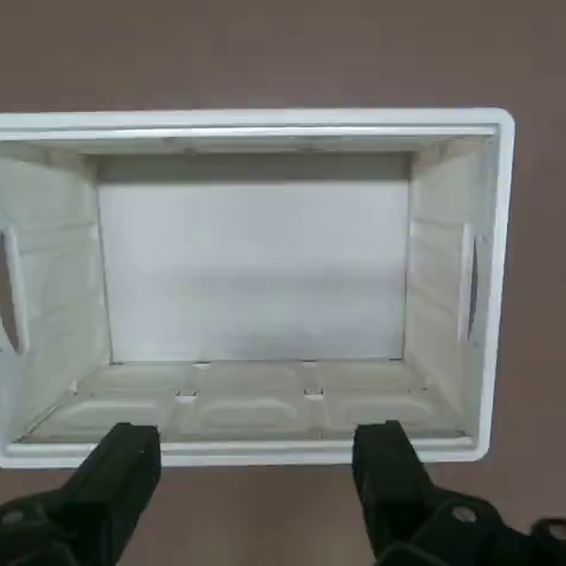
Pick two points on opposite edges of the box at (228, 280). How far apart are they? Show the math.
Real size ≈ 27.2 cm
Edges: (226, 111), (231, 464)
Apparent size = √((231 − 226)² + (464 − 111)²) = 353 px
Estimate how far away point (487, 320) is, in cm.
35.5
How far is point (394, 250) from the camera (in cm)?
53.8
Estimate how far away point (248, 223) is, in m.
0.530
